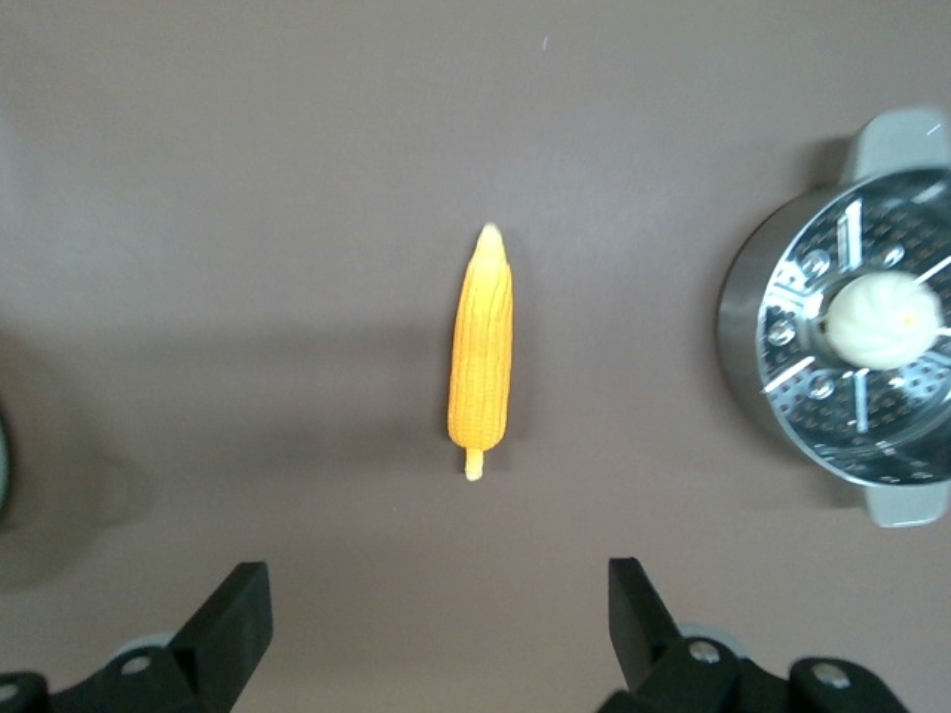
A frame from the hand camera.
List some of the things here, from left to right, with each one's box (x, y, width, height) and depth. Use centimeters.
- yellow corn cob: [447, 224, 66, 257]; 44.5 cm
- silver metal pot: [718, 108, 233, 419]; 49.1 cm
- white garlic bulb: [826, 272, 118, 98]; 43.5 cm

